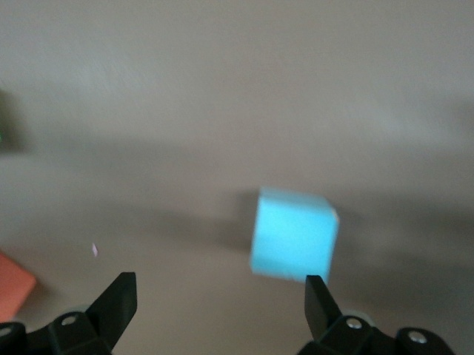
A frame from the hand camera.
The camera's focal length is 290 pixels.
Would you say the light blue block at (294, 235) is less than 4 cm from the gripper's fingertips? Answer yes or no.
No
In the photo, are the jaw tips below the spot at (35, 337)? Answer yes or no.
No
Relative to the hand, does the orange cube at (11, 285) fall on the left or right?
Left
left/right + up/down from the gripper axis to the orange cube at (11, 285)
Left: 22.7 cm / down: 5.8 cm
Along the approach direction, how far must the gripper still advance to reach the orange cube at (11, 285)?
12.8 cm
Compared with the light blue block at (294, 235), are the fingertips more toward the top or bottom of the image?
Bottom
